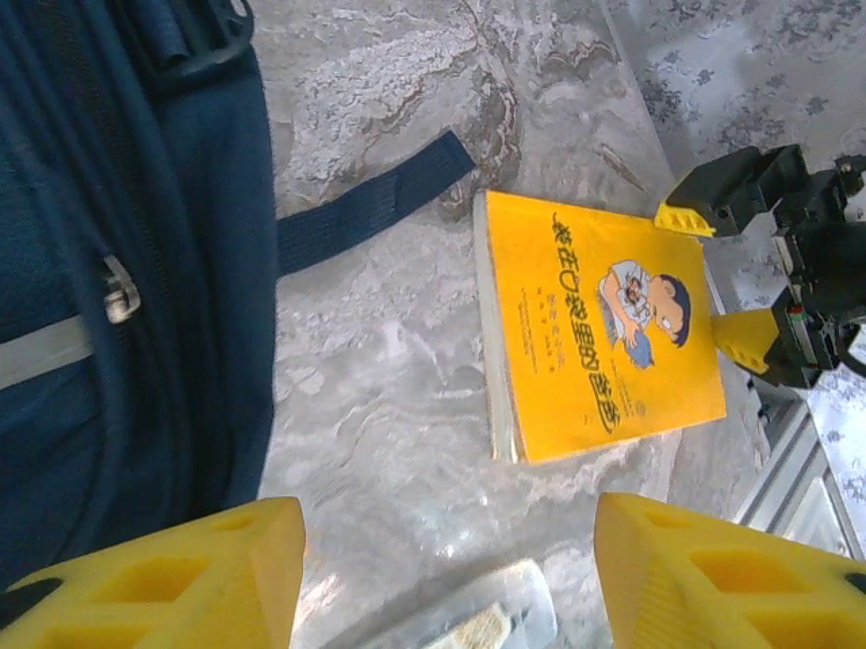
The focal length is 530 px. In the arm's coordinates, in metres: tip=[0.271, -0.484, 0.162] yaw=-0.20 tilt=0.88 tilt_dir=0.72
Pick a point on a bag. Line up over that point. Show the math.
Bag: pixel (137, 269)
Going straight down, the gripper lands at: (235, 477)
Offset right in the picture: about -0.046 m
Offset up in the picture: about 0.058 m
Picture right, in the arm's axes = (cos(yaw), sin(yaw)) = (cos(-0.20), sin(-0.20)) = (0.980, -0.199)
Picture up, in the arm's axes = (-sin(yaw), cos(yaw)) = (0.199, 0.980)
Move = offset right * picture right + offset up * picture up = -0.046 * (0.980, -0.199) + 0.058 * (0.199, 0.980) = (-0.034, 0.066) m
Target = tip + move = (0.271, -0.484) + (-0.034, 0.066) = (0.237, -0.418) m
Distance to move = sqrt((-0.034)^2 + 0.066^2) = 0.074 m
Lined up before the move (within 0.02 m)? 0.074 >= 0.02, so no
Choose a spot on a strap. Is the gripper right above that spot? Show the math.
Strap: pixel (366, 215)
Going straight down, the gripper lands at: (235, 477)
Offset right in the picture: about 0.048 m
Offset up in the picture: about 0.117 m
Picture right, in the arm's axes = (cos(yaw), sin(yaw)) = (cos(-0.20), sin(-0.20)) = (0.980, -0.199)
Picture up, in the arm's axes = (-sin(yaw), cos(yaw)) = (0.199, 0.980)
Move = offset right * picture right + offset up * picture up = 0.048 * (0.980, -0.199) + 0.117 * (0.199, 0.980) = (0.070, 0.105) m
Target = tip + move = (0.271, -0.484) + (0.070, 0.105) = (0.341, -0.379) m
Distance to move = sqrt(0.070^2 + 0.105^2) = 0.126 m
Lined up (within 0.02 m)? 0.126 >= 0.02, so no
